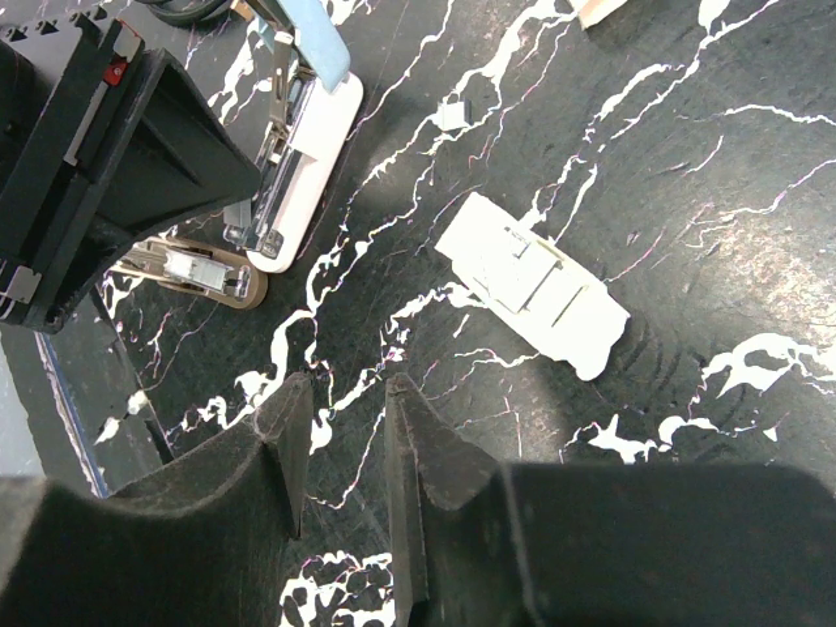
sideways offset the small white block at 532,288 vs gripper
A: right 7 cm
B: left 7 cm
-> A
Side offset from my fingertips to the stapler at 306,144?
A: right 2 cm
B: left 2 cm
-> B
How far ahead of the fingertips is the stapler at 306,144, measured along the gripper's pointing direction?
A: 15 cm
B: 23 cm
-> A
